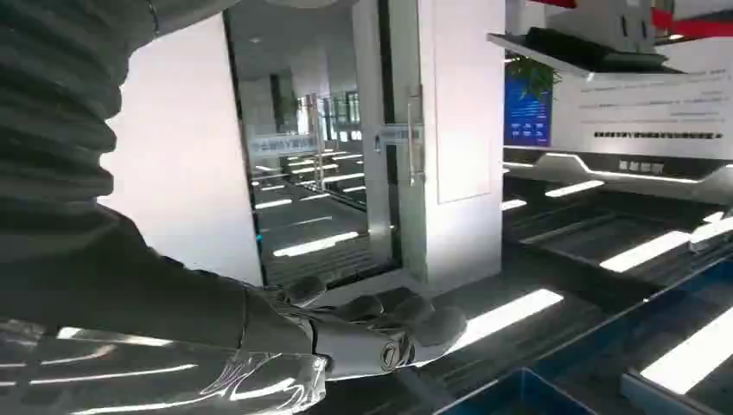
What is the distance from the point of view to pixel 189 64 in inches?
107.78

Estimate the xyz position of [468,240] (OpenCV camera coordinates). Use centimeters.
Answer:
(96.8, 28.8, 357.6)

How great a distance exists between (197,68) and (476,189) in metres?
2.559

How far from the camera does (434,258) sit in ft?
11.112

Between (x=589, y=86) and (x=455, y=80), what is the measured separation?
17.728 ft

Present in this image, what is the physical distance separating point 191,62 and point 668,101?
7186mm

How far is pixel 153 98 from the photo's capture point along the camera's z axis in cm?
266.4

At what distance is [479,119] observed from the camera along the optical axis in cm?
336.2

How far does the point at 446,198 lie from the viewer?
3319 millimetres

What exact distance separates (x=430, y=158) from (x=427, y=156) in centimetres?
3.2

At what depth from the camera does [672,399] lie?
1895 mm

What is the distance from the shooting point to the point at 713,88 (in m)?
5.666

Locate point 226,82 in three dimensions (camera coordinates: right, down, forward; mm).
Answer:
(-1096, -998, 2900)

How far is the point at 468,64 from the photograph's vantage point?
3.166 m

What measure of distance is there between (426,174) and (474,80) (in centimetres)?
93.5

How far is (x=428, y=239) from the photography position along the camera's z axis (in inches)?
129.75

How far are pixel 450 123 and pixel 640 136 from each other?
17.650ft

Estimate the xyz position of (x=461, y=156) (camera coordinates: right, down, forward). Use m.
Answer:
(0.837, -0.477, 3.321)
